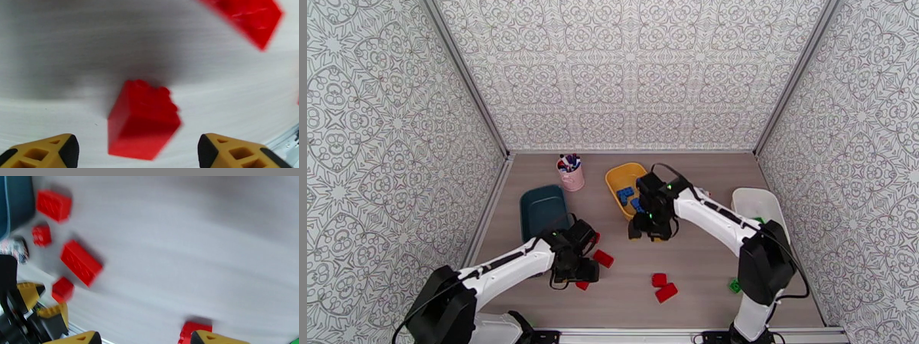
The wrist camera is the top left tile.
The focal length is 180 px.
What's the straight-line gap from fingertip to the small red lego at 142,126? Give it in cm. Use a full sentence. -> The small red lego at 142,126 is located 1.5 centimetres from the end effector's fingertips.
